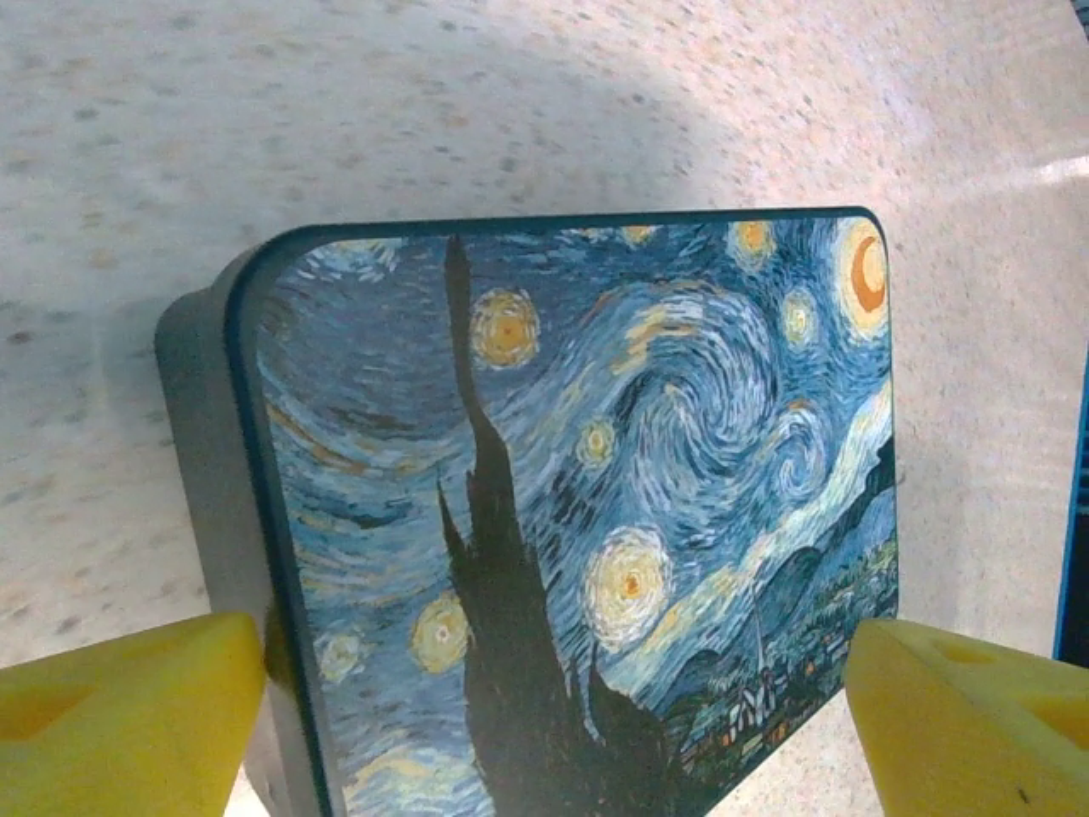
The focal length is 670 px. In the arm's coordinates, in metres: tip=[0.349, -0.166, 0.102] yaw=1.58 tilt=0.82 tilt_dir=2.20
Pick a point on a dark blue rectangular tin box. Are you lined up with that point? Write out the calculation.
Dark blue rectangular tin box: at (579, 513)
Where the gripper would land if lowered straight down: (496, 624)
Gap right in the picture ~ 0.017 m
Gap up in the picture ~ 0.015 m
Picture right, in the arm's axes = (cos(yaw), sin(yaw)) = (cos(1.58), sin(1.58)) = (-0.009, 1.000)
Picture up, in the arm's axes = (-sin(yaw), cos(yaw)) = (-1.000, -0.009)
Move = gap right * picture right + gap up * picture up = 0.017 * (-0.009, 1.000) + 0.015 * (-1.000, -0.009) = (-0.015, 0.017) m
Target = tip + move = (0.349, -0.166) + (-0.015, 0.017) = (0.334, -0.149) m
Distance to move = sqrt((-0.015)**2 + 0.017**2) = 0.023 m
Lined up (within 0.02 m)? 0.023 >= 0.02, so no
